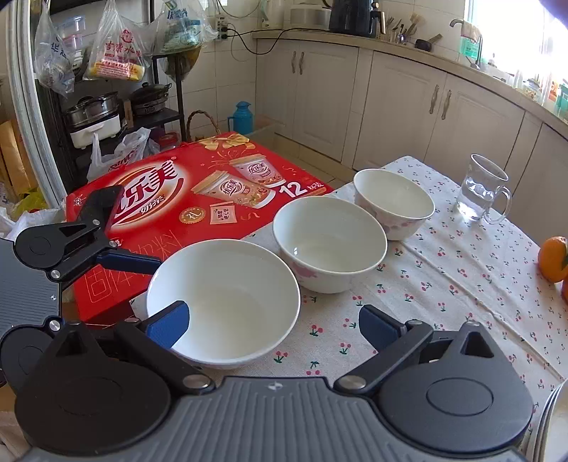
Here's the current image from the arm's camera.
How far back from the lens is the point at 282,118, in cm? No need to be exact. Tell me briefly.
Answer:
In camera coordinates, the point at 282,118 has a depth of 160 centimeters.
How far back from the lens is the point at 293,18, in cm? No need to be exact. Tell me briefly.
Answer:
In camera coordinates, the point at 293,18 has a depth of 118 centimeters.
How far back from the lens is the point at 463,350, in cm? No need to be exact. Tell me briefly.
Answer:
In camera coordinates, the point at 463,350 has a depth of 7 centimeters.
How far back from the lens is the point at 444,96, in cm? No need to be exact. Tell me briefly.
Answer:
In camera coordinates, the point at 444,96 has a depth of 82 centimeters.
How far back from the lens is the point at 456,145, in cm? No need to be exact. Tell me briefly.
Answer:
In camera coordinates, the point at 456,145 has a depth of 89 centimeters.
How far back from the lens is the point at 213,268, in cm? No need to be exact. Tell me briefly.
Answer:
In camera coordinates, the point at 213,268 has a depth of 22 centimeters.
